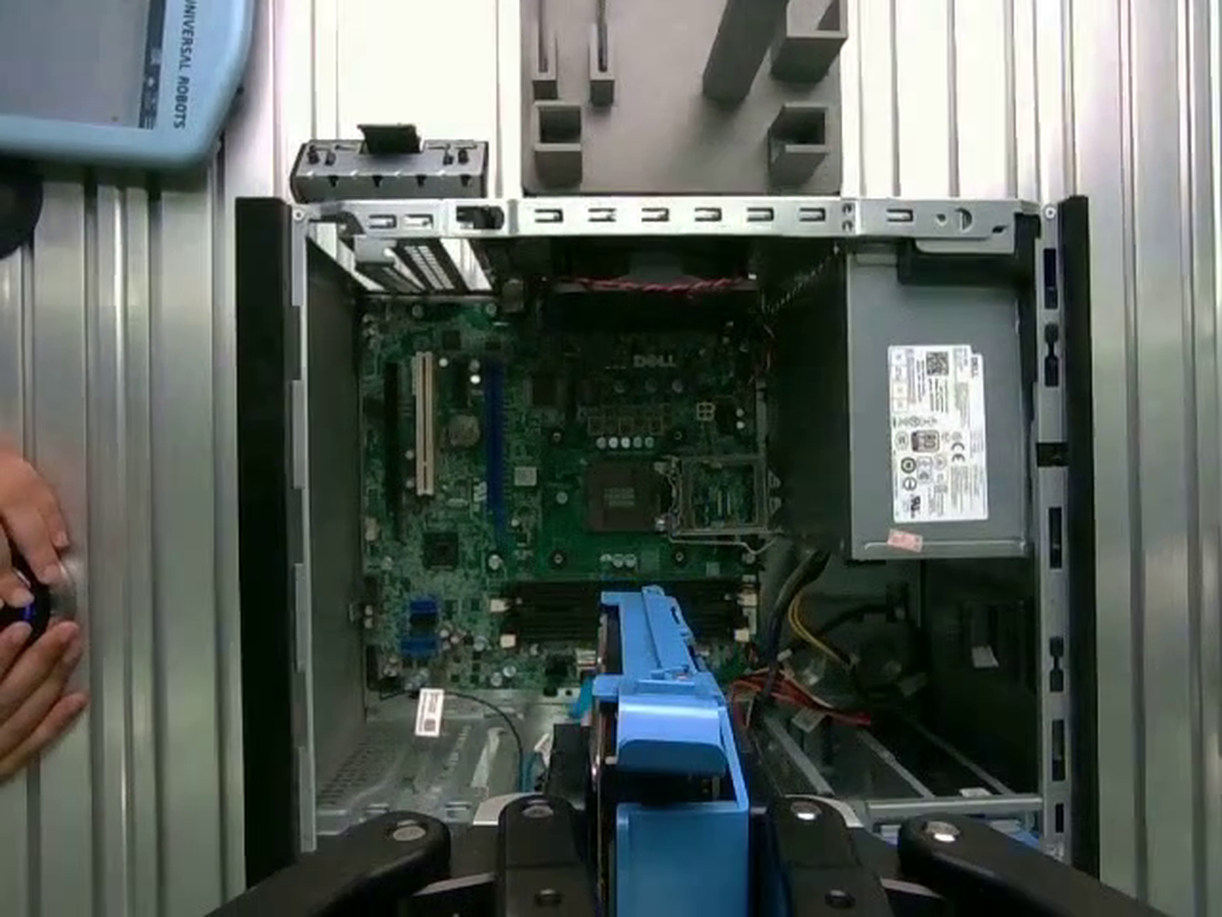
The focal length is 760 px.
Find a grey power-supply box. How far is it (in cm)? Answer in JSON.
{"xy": [909, 421], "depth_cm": 33.0}
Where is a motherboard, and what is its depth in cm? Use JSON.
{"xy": [554, 463], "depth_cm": 46.5}
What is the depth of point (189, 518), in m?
0.477
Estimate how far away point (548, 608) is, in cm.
46.0
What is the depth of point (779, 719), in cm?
43.8
